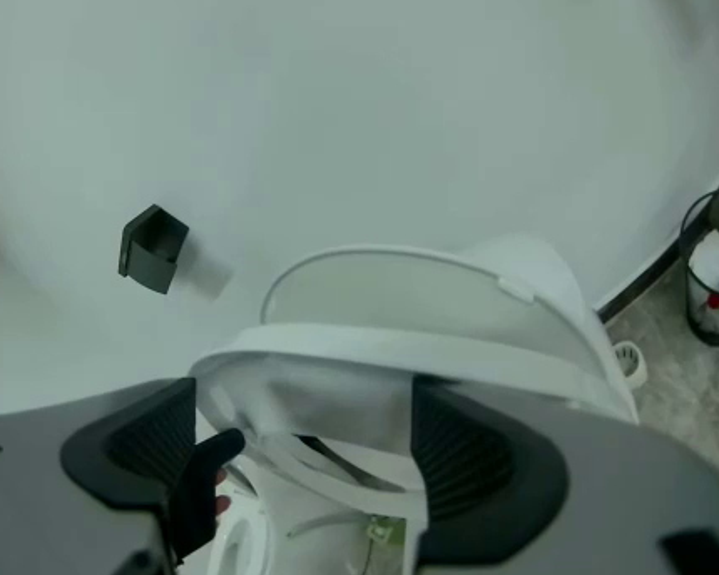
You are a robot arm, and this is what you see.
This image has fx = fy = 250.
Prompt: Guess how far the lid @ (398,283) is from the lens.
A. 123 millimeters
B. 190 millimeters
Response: B.

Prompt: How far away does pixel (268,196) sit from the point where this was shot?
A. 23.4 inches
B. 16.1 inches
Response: B.

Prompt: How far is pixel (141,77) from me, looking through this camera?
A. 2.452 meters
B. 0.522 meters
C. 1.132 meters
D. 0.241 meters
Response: D.

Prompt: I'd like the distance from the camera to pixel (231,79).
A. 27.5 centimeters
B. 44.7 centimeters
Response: A.

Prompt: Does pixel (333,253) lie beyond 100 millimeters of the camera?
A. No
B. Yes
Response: B.

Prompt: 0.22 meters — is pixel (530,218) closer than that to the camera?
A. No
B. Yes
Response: A.

